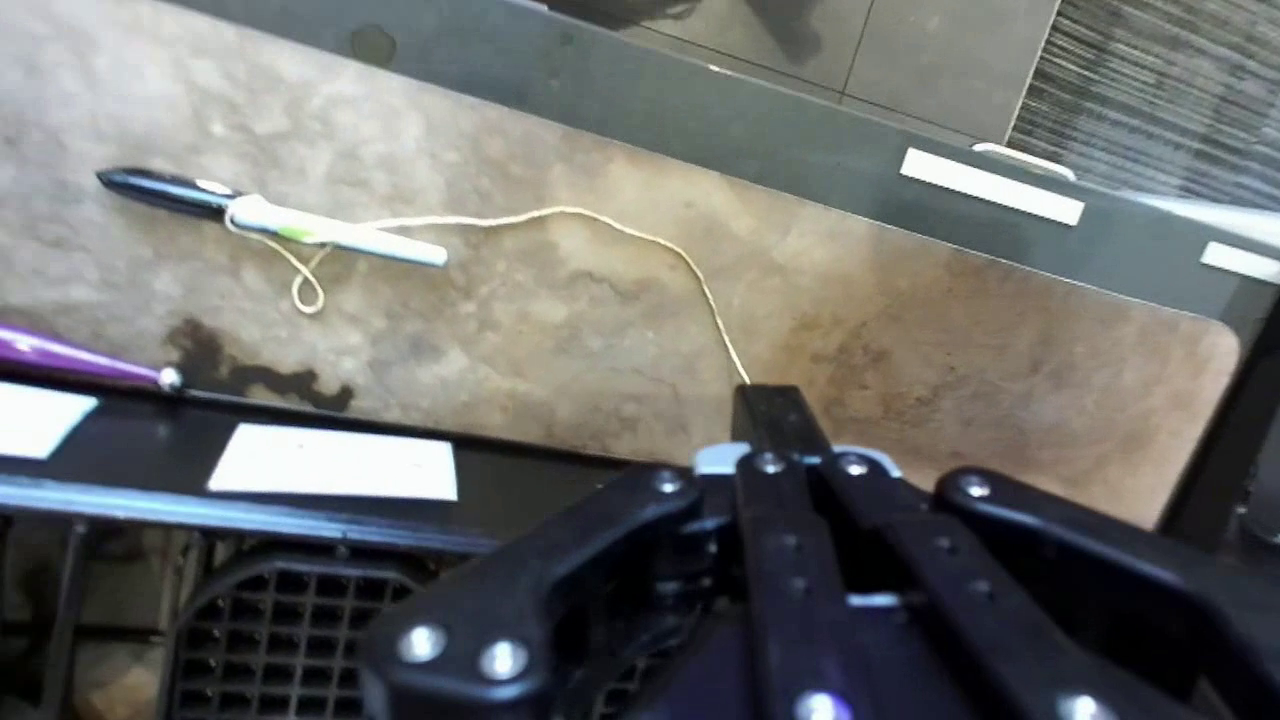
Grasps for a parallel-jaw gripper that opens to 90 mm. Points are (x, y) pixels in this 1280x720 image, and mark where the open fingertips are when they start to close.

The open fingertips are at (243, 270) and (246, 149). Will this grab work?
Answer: Yes

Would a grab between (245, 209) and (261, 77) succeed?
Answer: No

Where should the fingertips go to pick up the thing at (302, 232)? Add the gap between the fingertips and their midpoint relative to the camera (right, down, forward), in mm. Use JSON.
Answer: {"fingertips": [[251, 257], [261, 170]], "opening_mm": 38, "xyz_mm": [-165, -63, 315]}

